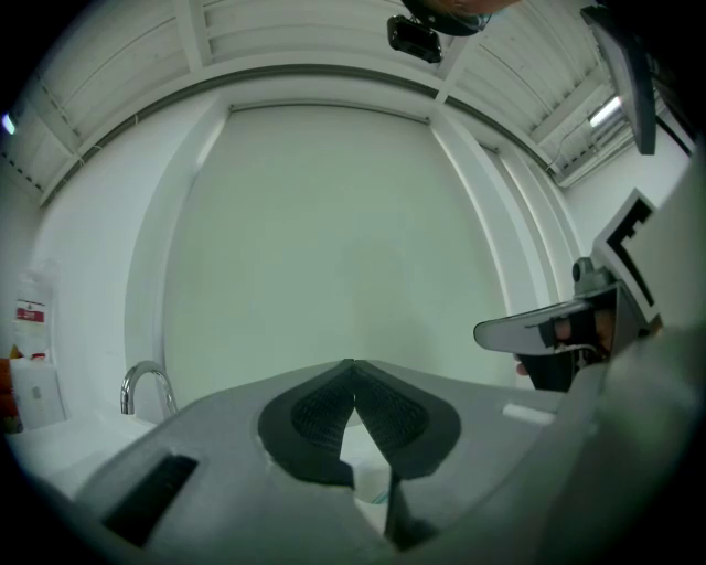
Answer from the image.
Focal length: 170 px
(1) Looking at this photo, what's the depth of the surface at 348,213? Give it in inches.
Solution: 24.2 in
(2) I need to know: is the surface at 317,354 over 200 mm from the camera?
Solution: yes
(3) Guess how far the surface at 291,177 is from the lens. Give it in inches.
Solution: 24.0 in
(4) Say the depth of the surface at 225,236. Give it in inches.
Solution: 19.6 in
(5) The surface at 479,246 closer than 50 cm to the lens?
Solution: no
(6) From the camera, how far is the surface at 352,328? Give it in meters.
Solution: 0.509 m
